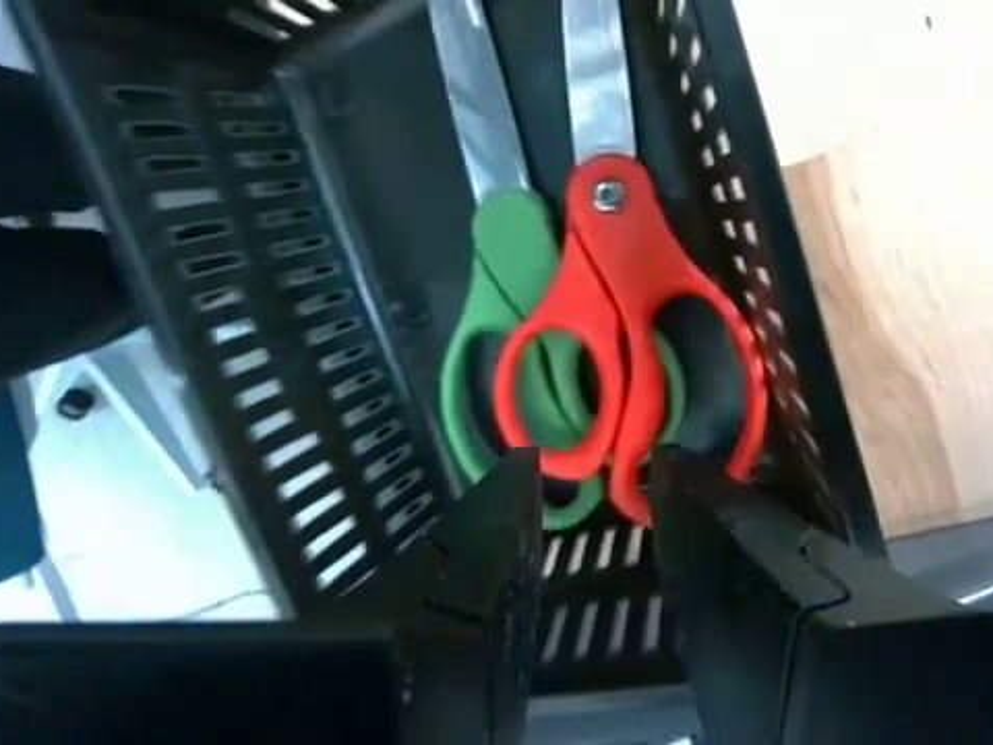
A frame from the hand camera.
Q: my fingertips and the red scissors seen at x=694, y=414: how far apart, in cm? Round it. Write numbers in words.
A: Four centimetres.
